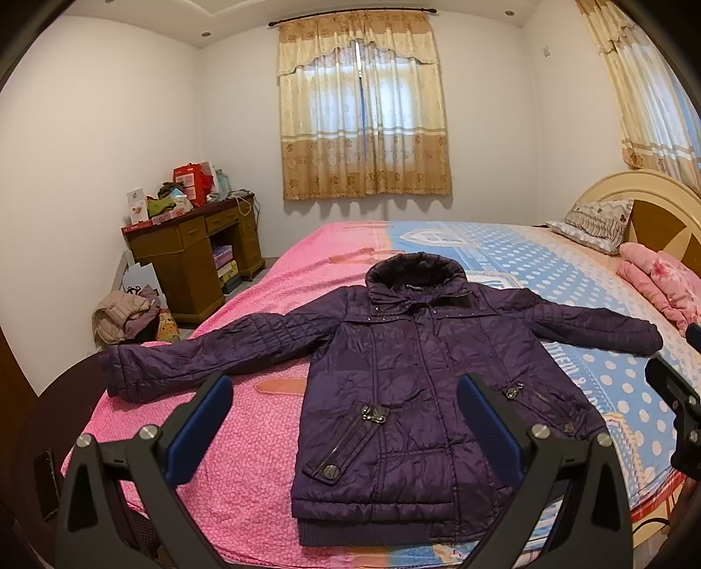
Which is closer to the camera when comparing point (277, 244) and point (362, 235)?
point (362, 235)

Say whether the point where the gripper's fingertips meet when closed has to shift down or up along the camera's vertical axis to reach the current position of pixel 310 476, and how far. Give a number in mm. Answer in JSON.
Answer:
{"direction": "down", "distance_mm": 135}

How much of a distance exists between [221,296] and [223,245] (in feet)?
1.401

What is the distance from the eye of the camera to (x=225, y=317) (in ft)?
1.675

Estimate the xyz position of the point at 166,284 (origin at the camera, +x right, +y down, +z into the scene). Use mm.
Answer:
(-1141, -91, 1468)

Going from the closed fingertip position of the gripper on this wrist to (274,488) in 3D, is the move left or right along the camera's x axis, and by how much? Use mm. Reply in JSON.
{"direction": "left", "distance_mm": 70}

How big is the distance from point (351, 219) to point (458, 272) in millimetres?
1699

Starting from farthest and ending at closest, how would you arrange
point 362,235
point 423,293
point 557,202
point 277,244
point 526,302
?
point 277,244 > point 557,202 > point 362,235 > point 423,293 > point 526,302

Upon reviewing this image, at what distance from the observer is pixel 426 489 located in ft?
0.628

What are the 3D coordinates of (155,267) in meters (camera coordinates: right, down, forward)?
(-1.204, -0.200, 1.414)

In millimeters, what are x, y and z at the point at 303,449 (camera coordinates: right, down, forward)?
(-41, 158, 248)

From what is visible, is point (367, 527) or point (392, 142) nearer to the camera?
point (367, 527)

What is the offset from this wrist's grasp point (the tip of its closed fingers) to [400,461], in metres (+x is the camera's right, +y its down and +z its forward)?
(0.057, 0.123, 0.091)

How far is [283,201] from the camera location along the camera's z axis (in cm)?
212.9

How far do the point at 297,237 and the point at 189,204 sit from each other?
96.5cm

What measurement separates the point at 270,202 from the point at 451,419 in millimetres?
2246

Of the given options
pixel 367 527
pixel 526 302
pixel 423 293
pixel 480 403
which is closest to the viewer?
pixel 480 403

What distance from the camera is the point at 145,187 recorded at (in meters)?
1.446

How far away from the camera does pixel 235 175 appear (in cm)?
208.7

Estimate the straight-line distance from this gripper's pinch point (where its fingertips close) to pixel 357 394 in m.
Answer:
0.204

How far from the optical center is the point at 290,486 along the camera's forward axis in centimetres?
22.0

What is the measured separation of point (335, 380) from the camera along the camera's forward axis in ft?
1.109

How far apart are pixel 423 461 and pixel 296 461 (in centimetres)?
12.8

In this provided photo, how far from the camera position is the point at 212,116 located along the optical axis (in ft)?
6.091

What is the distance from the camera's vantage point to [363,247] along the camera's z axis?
88.8 centimetres

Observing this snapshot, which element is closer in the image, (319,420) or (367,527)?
(367,527)

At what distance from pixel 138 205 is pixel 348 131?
1.597m
